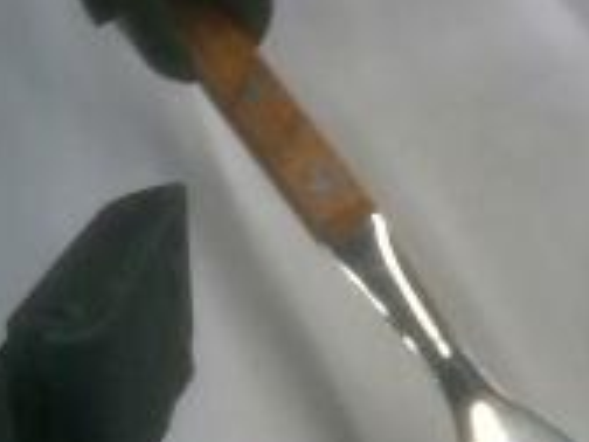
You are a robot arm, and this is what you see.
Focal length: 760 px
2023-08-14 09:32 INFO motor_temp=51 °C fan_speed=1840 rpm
Operator: Quick one: the spot at [54, 47] or the point located at [359, 222], which is farther out from the camera?
Robot: the spot at [54, 47]
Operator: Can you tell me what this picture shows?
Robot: A shiny metal utensil with a riveted wooden handle is seen against a pale background, with two dark gripper fingers at the left and top.
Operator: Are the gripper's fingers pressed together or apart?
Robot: The gripper's fingers are apart.
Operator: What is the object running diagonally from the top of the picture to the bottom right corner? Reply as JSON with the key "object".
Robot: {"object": "metal utensil with a wooden handle"}
Operator: distance from camera to the spot at [222, 261]?
Robot: 0.194 metres
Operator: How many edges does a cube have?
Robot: Twelve edges
Operator: Checking: how far is the spot at [226, 163] from the point located at [359, 222]?
Robot: 0.072 metres
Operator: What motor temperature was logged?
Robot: The logged motor temperature was 51 °C.
Operator: Say how far the spot at [303, 429] is from the spot at [43, 345].
Robot: 0.115 metres
